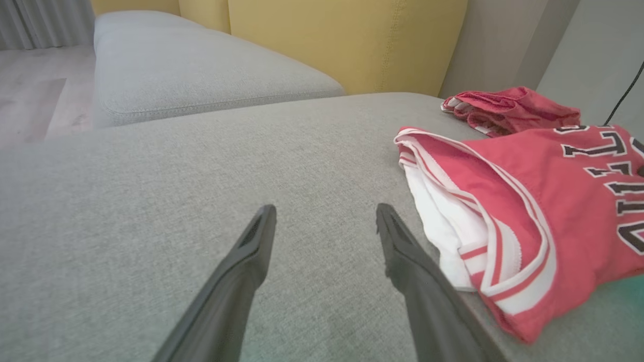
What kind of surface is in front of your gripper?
It is a grey fabric surface that looks like a sofa seat.
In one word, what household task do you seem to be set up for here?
Tidying
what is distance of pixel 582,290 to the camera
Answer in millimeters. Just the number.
138
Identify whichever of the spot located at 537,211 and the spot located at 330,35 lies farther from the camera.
spot located at 330,35
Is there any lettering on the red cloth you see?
Yes, the red cloth has white and black lettering on it.
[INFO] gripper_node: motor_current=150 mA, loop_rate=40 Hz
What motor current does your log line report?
150 mA
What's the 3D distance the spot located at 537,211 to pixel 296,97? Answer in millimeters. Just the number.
517
